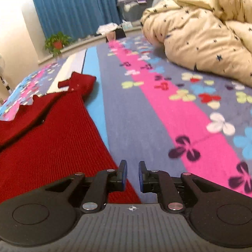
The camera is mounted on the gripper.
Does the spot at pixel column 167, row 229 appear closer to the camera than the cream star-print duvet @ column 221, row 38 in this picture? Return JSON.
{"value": true}

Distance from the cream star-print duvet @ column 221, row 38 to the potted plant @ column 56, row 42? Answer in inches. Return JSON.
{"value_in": 84.8}

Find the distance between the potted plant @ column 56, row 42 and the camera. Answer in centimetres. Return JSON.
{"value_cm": 173.0}

